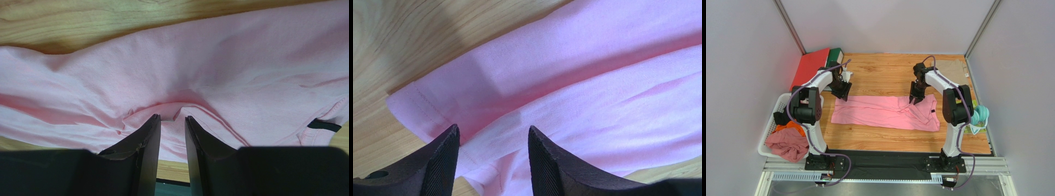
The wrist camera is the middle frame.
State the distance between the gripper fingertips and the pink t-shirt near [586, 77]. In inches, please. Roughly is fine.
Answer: 3
